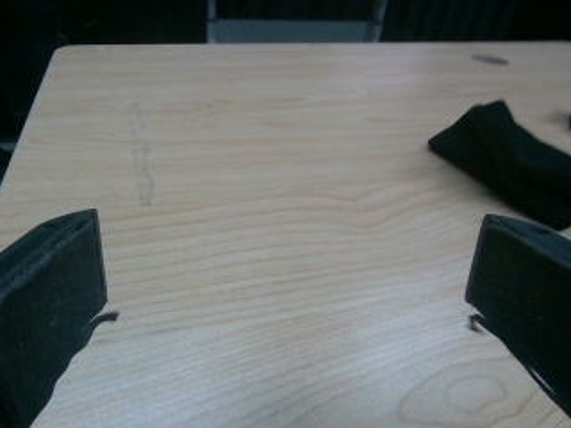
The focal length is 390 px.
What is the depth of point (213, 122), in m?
0.308
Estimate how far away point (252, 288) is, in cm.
17.2
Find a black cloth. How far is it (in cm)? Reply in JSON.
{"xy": [539, 179], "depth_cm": 21.9}
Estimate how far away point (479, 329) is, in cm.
16.1
